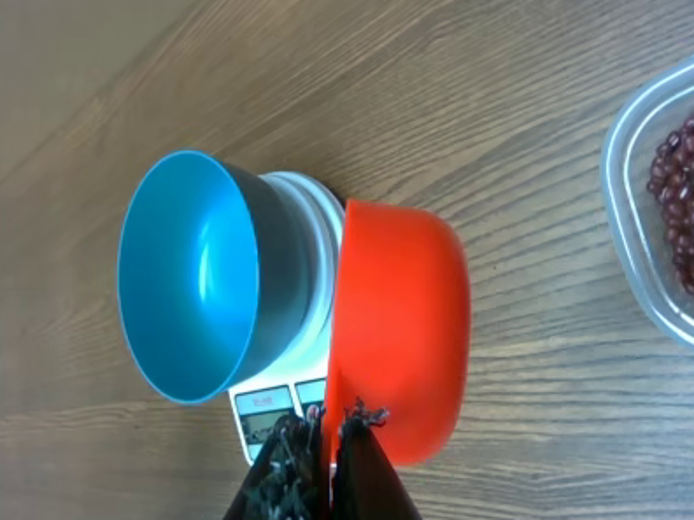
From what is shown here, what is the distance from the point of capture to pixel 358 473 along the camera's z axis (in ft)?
0.240

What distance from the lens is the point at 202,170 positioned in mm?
392

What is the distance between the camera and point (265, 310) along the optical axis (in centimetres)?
32.8

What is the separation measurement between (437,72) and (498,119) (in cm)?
5.7

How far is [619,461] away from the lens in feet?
0.966

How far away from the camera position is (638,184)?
23.6cm

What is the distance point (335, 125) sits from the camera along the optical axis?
1.396ft

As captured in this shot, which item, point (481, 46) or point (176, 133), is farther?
point (176, 133)

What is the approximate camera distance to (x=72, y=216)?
72.4 cm

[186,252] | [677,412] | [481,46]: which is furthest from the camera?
[186,252]

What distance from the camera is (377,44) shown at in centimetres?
40.0

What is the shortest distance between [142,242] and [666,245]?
35.0cm

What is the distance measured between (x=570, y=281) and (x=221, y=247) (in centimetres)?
25.8

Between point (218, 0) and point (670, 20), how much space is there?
1.300 ft

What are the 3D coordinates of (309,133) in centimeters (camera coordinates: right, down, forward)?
(-3.0, -9.9, 44.4)

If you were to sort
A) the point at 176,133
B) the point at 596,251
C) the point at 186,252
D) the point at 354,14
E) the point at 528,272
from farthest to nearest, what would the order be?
the point at 176,133, the point at 186,252, the point at 354,14, the point at 528,272, the point at 596,251

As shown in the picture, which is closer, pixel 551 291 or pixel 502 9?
pixel 551 291

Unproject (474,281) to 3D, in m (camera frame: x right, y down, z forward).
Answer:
(0.077, 0.013, 0.349)

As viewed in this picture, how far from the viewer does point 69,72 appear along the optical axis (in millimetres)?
635

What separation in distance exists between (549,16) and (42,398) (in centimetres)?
76.9

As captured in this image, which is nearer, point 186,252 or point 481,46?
point 481,46

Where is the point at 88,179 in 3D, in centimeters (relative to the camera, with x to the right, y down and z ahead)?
(-32.2, -10.0, 69.6)

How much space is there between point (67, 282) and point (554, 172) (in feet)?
2.076
